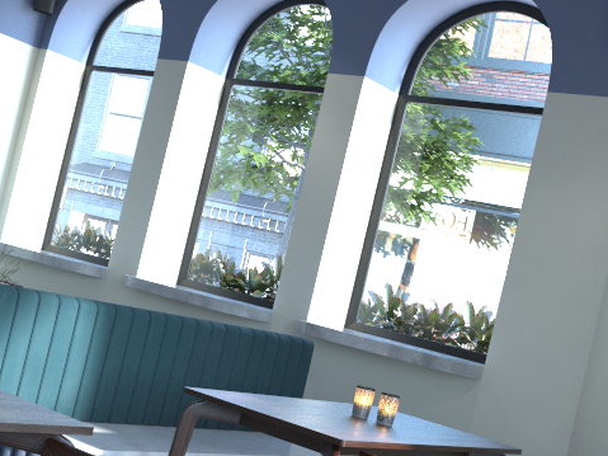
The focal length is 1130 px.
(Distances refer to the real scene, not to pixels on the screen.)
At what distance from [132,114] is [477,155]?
3208 millimetres

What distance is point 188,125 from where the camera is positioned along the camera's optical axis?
8652 millimetres

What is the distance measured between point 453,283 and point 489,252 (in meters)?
0.32

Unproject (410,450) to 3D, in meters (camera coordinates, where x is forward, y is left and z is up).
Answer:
(4.36, -0.40, -0.85)

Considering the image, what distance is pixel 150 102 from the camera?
28.4 ft

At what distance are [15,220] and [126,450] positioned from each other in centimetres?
562

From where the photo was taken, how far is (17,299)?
4.20 m

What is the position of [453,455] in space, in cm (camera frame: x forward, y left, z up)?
(466, -61, -93)

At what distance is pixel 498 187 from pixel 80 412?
3789 millimetres

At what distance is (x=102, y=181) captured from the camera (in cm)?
951

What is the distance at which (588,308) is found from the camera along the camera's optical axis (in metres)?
6.52

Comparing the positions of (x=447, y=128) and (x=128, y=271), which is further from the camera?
(x=128, y=271)

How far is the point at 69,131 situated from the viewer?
32.2ft

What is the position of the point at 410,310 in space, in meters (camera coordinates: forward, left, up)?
(7.69, -0.71, -0.56)

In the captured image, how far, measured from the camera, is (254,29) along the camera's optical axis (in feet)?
29.0

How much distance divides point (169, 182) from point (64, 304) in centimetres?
423

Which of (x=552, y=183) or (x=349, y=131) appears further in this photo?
(x=349, y=131)

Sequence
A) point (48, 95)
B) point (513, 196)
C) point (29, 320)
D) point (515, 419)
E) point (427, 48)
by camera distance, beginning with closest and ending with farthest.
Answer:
point (29, 320) → point (515, 419) → point (513, 196) → point (427, 48) → point (48, 95)

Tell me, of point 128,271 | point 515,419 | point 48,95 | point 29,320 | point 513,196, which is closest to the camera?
point 29,320

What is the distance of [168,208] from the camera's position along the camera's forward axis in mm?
8615

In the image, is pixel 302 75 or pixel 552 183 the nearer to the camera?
pixel 552 183

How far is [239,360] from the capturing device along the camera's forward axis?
5399 mm

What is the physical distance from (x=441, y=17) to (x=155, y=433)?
4.18 meters
